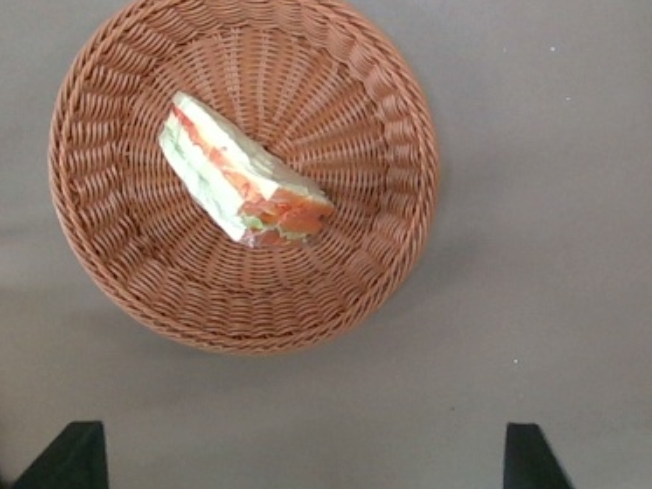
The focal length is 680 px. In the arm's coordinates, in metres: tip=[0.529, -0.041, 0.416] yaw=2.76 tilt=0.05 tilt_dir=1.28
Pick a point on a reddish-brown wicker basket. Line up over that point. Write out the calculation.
Reddish-brown wicker basket: pixel (112, 243)
Going straight down, the gripper lands at: (340, 175)
Gap right in the image: about -0.183 m
Gap up in the image: about -0.049 m
Image right, in the arm's axes = (cos(yaw), sin(yaw)) = (cos(2.76), sin(2.76)) = (-0.928, 0.372)
Image up, in the arm's axes = (-sin(yaw), cos(yaw)) = (-0.372, -0.928)
Move = gap right * image right + gap up * image up = -0.183 * (-0.928, 0.372) + (-0.049) * (-0.372, -0.928) = (0.188, -0.023) m
Goal = tip + move = (0.529, -0.041) + (0.188, -0.023) = (0.717, -0.064) m
Distance to move = sqrt(0.188^2 + (-0.023)^2) = 0.189 m
Lined up already (within 0.02 m)? 0.189 >= 0.02, so no
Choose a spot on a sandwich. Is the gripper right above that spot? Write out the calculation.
Sandwich: pixel (245, 175)
Going straight down, the gripper lands at: (340, 175)
Gap right in the image: about -0.061 m
Gap up in the image: about 0.016 m
Image right, in the arm's axes = (cos(yaw), sin(yaw)) = (cos(2.76), sin(2.76)) = (-0.928, 0.372)
Image up, in the arm's axes = (-sin(yaw), cos(yaw)) = (-0.372, -0.928)
Move = gap right * image right + gap up * image up = -0.061 * (-0.928, 0.372) + 0.016 * (-0.372, -0.928) = (0.051, -0.038) m
Goal = tip + move = (0.529, -0.041) + (0.051, -0.038) = (0.580, -0.079) m
Distance to move = sqrt(0.051^2 + (-0.038)^2) = 0.064 m
Lined up (within 0.02 m)? 0.064 >= 0.02, so no
